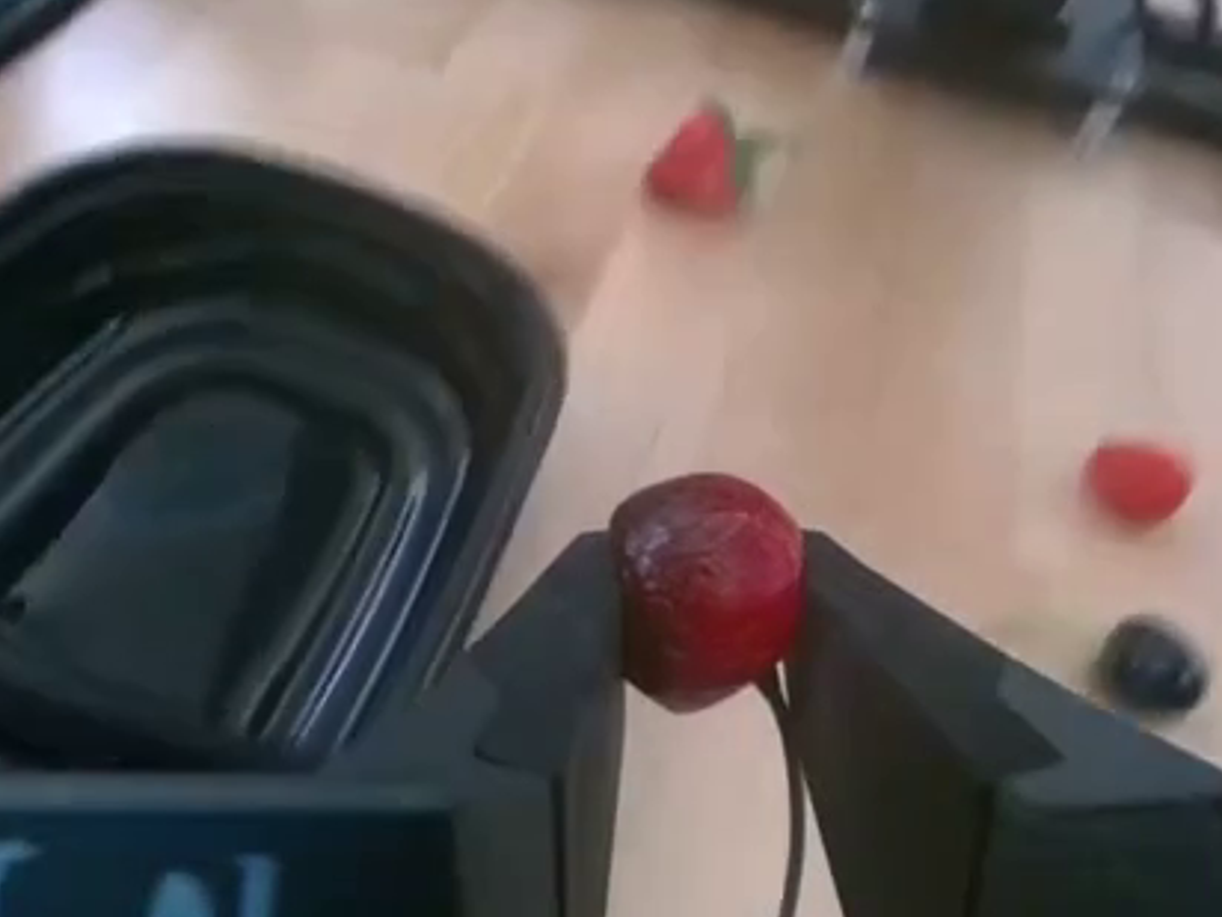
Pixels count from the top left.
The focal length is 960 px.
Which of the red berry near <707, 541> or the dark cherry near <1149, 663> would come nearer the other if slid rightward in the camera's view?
The red berry
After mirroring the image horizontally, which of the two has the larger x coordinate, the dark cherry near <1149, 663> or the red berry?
The red berry
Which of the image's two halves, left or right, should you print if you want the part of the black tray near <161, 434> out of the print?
Right
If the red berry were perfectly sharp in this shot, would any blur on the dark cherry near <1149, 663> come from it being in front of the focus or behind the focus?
Behind the focus
